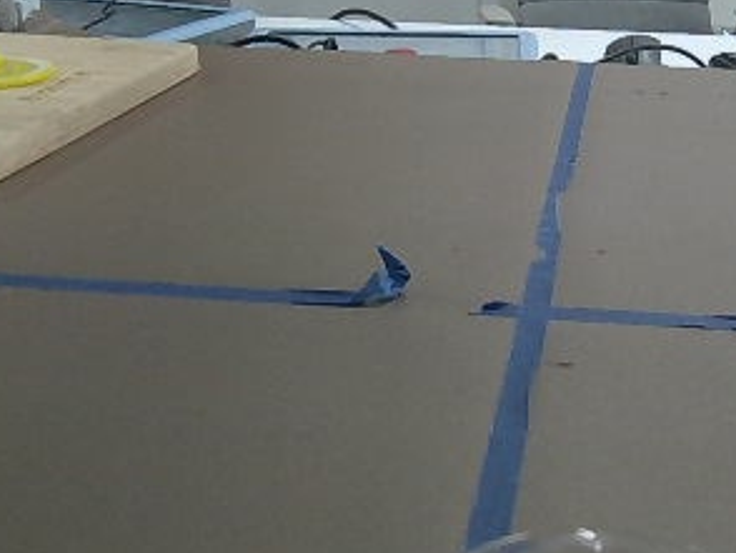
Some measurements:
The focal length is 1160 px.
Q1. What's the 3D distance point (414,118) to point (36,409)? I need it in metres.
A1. Approximately 0.325 metres

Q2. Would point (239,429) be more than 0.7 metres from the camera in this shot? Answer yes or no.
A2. No

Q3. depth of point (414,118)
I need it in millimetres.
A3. Approximately 614 millimetres

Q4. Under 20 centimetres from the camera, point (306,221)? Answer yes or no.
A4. No

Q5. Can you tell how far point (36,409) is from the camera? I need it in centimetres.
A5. Approximately 33.4 centimetres

